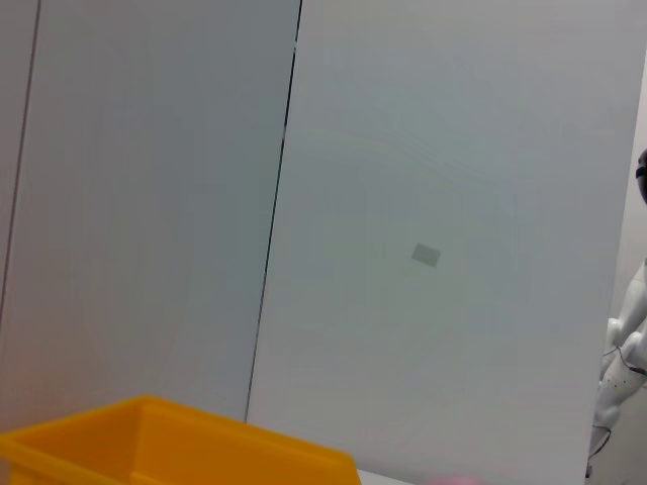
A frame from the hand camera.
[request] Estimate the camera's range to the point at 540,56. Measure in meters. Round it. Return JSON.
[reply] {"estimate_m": 0.69}
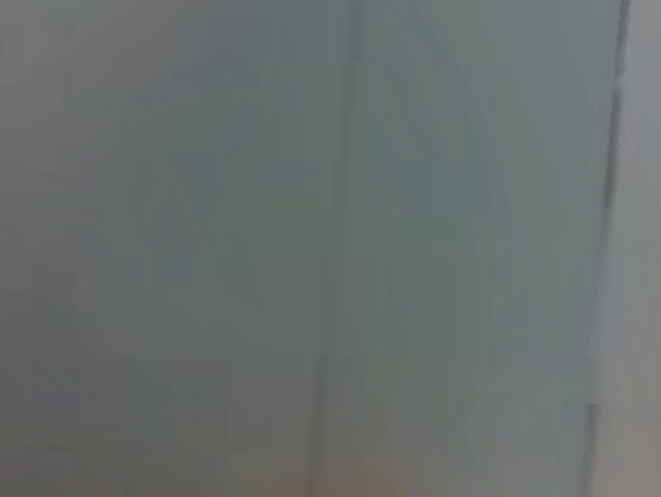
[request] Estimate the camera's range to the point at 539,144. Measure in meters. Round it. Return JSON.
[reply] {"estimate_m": 0.78}
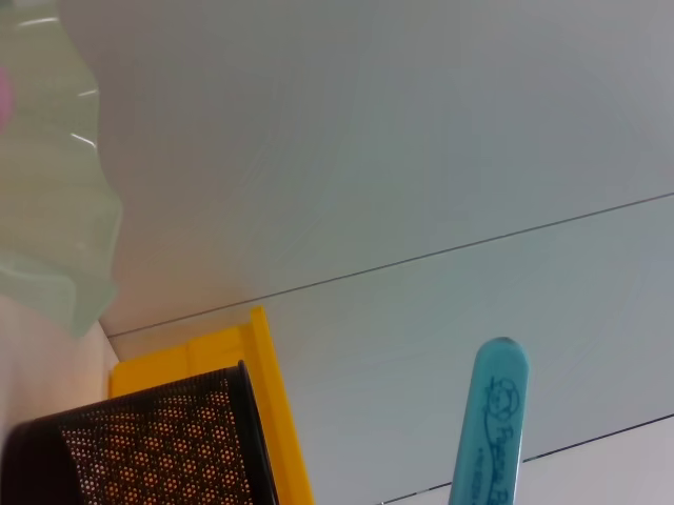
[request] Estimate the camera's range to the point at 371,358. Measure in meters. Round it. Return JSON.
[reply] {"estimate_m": 0.61}
